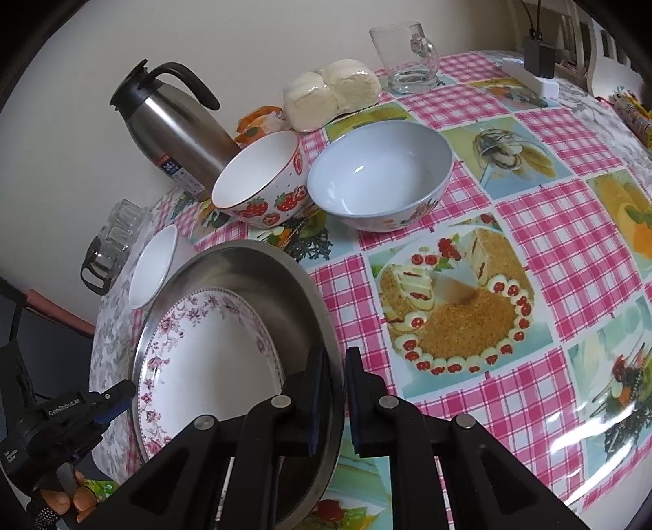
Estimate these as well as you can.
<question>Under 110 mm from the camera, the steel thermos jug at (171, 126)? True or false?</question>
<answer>False.</answer>
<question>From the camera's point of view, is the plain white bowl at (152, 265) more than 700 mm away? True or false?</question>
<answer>False.</answer>
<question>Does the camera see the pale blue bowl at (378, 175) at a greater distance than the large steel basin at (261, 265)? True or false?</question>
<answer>True.</answer>
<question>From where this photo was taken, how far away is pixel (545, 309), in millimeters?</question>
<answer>Roughly 126 mm from the viewpoint.</answer>
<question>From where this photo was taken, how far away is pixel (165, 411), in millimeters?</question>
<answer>Approximately 177 mm.</answer>
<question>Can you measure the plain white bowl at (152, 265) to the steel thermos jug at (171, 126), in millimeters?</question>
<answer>They're about 211 mm apart.</answer>
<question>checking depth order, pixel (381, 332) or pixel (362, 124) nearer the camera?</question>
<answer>Going with pixel (381, 332).</answer>
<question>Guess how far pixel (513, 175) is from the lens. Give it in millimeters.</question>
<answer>Estimated at 169 mm.</answer>
